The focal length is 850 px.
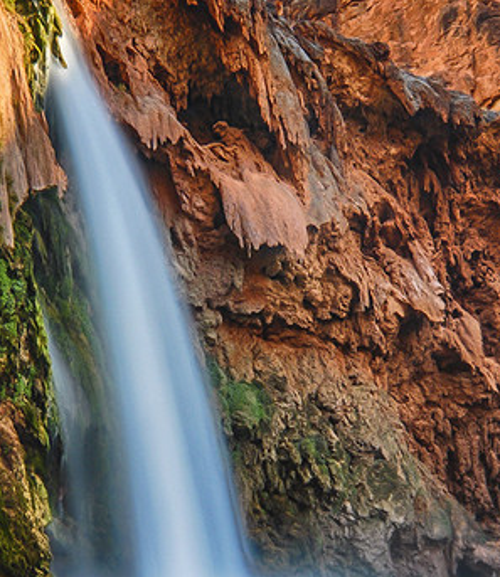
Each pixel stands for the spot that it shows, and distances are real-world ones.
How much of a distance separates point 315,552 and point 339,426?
433 cm

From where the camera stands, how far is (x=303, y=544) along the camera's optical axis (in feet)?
86.1

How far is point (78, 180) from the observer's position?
23004mm

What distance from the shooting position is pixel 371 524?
2744cm

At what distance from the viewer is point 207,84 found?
29.6 m

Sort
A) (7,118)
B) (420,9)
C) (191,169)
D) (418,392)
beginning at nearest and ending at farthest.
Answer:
(7,118)
(191,169)
(418,392)
(420,9)

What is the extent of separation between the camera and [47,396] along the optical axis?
59.4ft

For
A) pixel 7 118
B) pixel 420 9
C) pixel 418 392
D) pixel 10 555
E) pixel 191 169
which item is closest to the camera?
pixel 10 555

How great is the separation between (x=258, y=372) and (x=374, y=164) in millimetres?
11992

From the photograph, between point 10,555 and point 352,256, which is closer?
point 10,555

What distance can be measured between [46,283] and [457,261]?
768 inches

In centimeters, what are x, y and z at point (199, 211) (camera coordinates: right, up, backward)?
(-161, 237, -2714)

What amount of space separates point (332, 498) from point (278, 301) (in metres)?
6.67

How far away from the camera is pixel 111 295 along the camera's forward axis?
2279 cm

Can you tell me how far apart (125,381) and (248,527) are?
21.7 ft

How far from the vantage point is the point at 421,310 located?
31805 millimetres

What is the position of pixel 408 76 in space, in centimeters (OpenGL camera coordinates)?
(638, 851, -3622)

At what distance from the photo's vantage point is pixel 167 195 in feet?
88.3

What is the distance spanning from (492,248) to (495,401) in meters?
7.13

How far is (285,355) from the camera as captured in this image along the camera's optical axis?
28795 millimetres

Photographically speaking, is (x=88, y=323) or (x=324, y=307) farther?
(x=324, y=307)

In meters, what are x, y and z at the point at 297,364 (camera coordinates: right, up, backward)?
(1.57, -2.60, -28.83)
